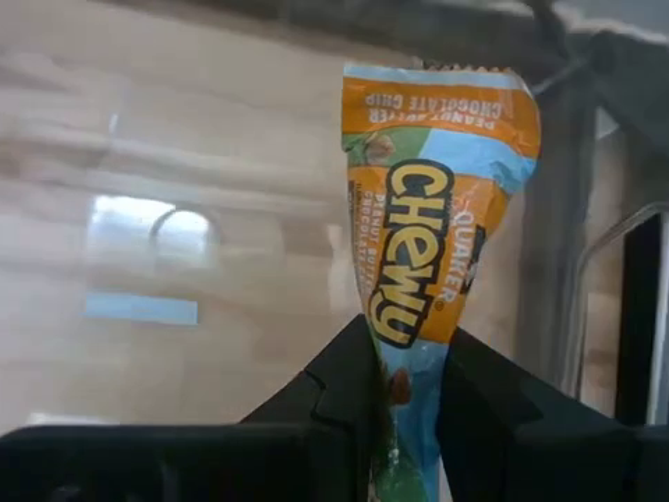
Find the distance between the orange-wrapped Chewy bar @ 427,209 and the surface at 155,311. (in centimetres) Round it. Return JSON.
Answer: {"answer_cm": 13}
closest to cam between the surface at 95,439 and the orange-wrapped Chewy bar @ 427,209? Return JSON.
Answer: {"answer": "surface at 95,439"}
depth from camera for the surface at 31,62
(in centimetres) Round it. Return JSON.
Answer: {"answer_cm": 18}
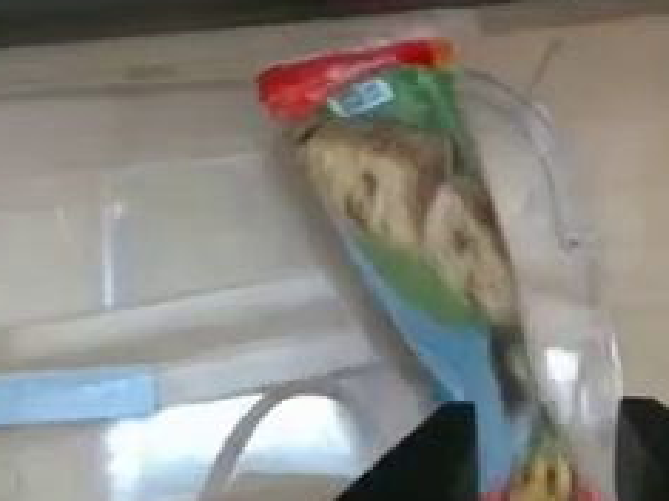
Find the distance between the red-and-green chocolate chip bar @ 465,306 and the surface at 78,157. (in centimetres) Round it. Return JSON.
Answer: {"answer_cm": 8}
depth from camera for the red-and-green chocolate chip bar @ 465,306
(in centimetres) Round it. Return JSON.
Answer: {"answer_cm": 15}
